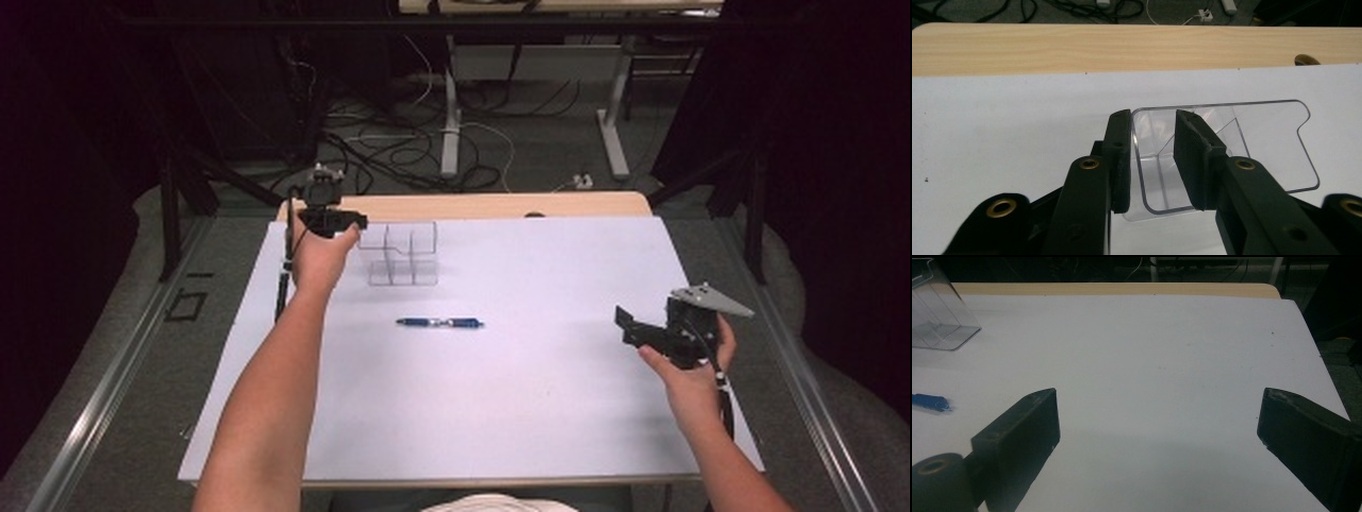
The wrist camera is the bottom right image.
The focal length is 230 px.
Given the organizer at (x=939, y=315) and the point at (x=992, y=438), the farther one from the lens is the organizer at (x=939, y=315).
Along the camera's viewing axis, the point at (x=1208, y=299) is 33.7cm out.
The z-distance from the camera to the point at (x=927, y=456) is 20.8cm.
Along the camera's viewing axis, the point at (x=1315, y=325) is 105.7cm out.
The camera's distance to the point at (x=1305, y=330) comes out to 27.0cm.
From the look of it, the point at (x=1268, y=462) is 17.4cm from the camera.
